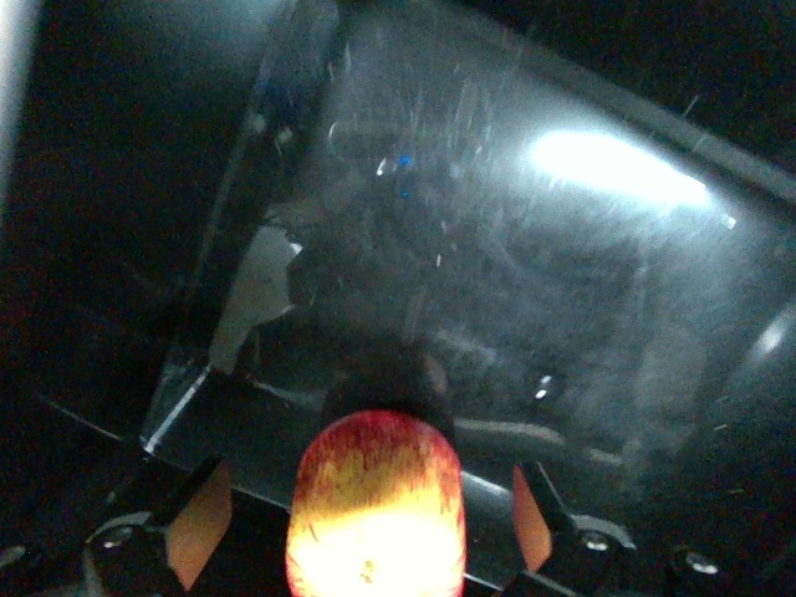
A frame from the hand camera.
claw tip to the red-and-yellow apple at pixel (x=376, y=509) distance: 0.5 in
